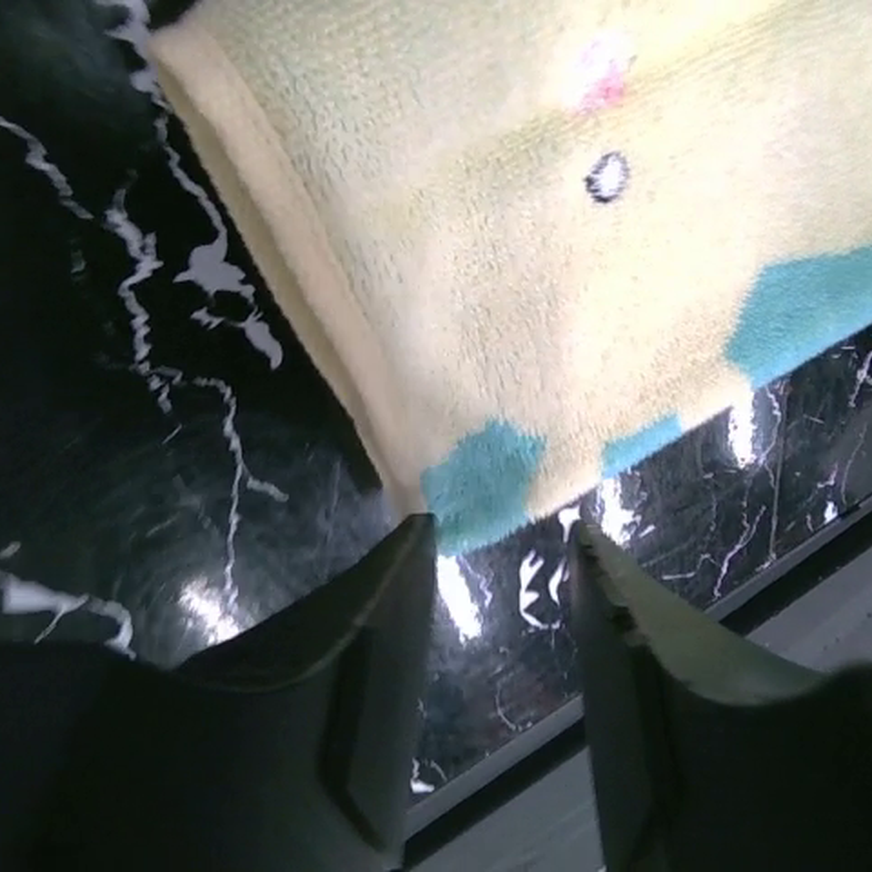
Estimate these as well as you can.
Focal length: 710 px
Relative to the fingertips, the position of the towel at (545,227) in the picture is higher.
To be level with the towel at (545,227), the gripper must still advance 29 millimeters.
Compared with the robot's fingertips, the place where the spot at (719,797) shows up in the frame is lower.
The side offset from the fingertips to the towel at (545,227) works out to 8 millimeters to the right.
